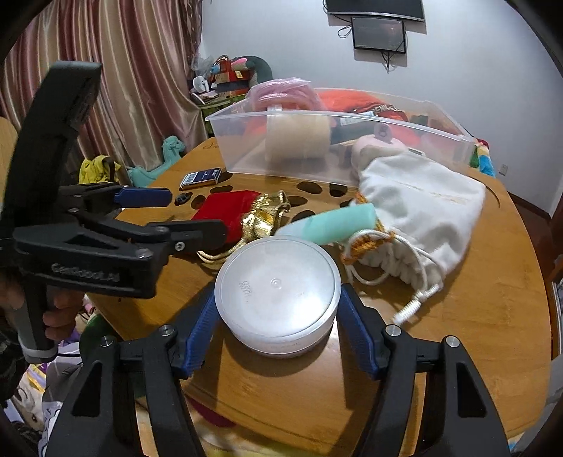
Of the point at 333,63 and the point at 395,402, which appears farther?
the point at 333,63

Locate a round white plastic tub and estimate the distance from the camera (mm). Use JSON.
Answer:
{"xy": [278, 288], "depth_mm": 101}

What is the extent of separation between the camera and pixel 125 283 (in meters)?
0.076

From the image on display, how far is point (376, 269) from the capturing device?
0.425 ft

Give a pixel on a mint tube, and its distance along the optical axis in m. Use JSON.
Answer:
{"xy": [331, 221], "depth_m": 0.124}

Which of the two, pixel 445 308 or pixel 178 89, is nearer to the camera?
pixel 445 308

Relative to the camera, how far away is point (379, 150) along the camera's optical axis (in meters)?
0.151

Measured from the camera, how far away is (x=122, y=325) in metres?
0.127

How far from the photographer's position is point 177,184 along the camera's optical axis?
0.262 meters

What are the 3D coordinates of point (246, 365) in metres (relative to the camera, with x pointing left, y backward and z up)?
(0.017, -0.103, -0.073)

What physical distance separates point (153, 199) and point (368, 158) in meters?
0.195

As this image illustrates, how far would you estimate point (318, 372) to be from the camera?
0.314ft

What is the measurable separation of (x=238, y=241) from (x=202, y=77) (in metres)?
2.150

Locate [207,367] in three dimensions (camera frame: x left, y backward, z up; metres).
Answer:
(0.040, -0.103, -0.077)

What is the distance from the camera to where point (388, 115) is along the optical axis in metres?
0.244

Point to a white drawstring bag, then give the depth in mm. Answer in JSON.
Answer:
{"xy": [422, 207], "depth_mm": 103}

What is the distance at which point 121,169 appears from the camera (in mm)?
1290

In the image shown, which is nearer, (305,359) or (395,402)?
(395,402)

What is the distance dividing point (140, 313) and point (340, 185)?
21.0 cm

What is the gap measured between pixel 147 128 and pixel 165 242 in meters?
1.929
